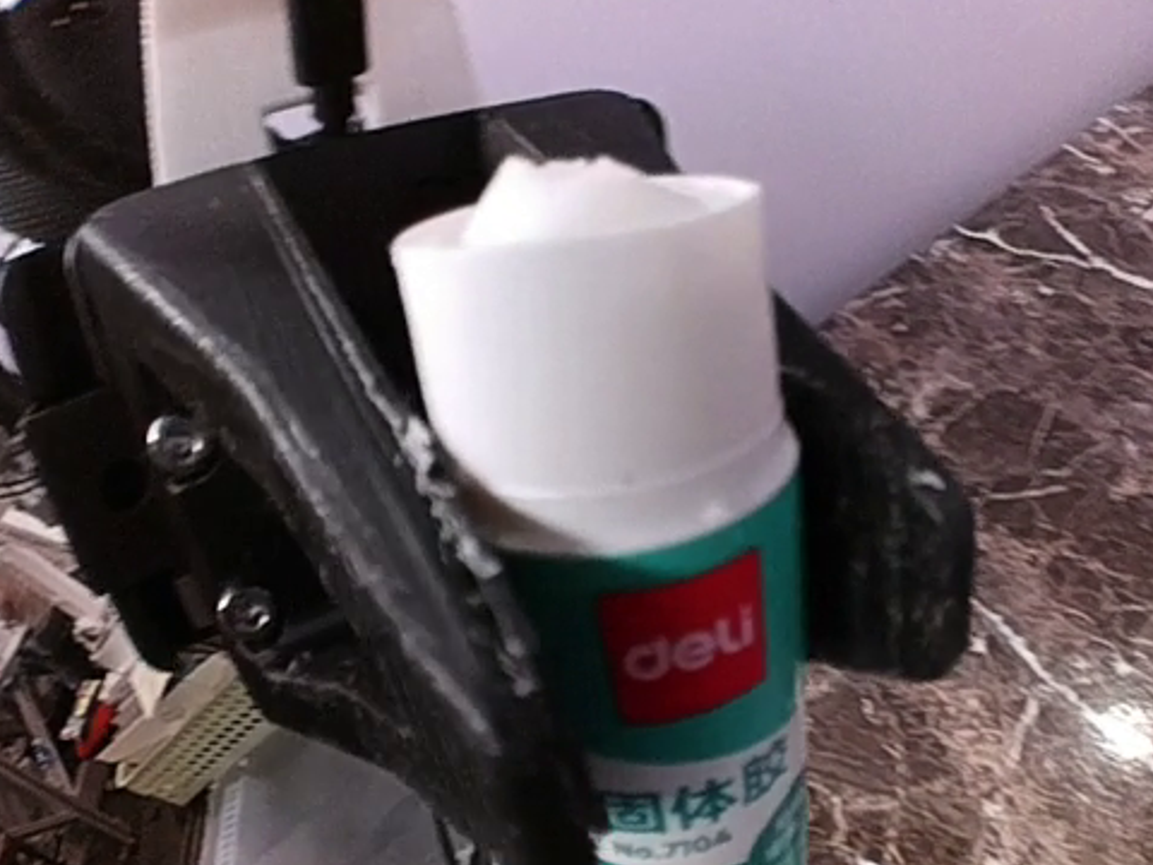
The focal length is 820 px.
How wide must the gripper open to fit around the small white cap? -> 2.1cm
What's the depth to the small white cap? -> 4.0cm
